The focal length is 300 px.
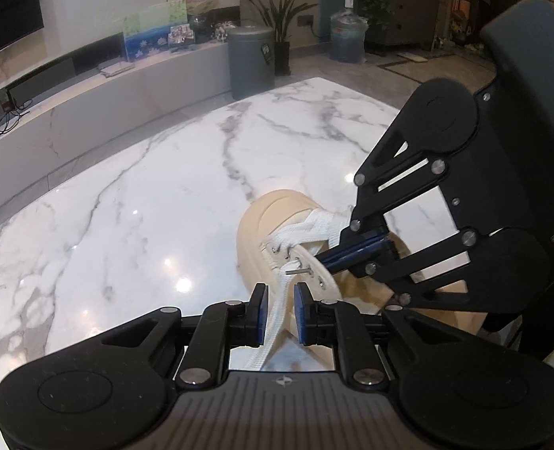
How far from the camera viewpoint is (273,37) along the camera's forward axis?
132.2 cm

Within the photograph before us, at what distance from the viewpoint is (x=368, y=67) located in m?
1.957

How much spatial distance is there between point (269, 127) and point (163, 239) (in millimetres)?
288

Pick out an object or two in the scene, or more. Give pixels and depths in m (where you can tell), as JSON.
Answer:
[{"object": "water bottle", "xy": [348, 35]}, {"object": "cream shoe", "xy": [265, 221], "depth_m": 0.278}, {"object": "flat white lace", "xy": [277, 324]}, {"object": "long low bench", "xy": [79, 90], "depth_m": 1.096}, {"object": "potted plant", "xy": [281, 7], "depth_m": 1.477}, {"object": "white marble table", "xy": [118, 213], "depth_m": 0.371}]

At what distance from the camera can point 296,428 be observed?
0.043 m

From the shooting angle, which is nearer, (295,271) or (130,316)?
(295,271)

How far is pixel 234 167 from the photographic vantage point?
43.3 centimetres

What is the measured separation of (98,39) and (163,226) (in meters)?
1.510

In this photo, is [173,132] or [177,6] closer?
[173,132]

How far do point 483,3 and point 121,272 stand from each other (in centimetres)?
491.5

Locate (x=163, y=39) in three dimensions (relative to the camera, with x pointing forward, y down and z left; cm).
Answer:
(132.5, -103.1, 63.9)

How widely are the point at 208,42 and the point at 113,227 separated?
4.855 feet

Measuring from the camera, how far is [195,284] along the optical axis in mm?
301

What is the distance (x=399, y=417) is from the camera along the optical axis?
4.4 cm

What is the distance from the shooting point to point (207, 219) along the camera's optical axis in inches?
14.33

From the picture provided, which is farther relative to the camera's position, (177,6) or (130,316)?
(177,6)

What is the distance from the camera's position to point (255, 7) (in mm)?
1509

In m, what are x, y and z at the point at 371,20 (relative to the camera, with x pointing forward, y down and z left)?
(1.957, -1.712, -0.783)
